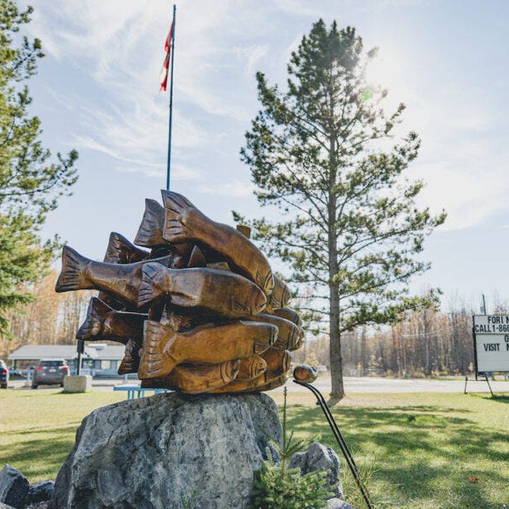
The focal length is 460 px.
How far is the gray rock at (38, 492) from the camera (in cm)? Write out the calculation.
Edge pixels: (40, 481), (40, 508)
True size ≈ 21.8 cm
Apparent size = 508 − 481 = 27 px
Depth = focal length × true size / apparent size = 460 × 21.8 / 27 = 371.4 cm
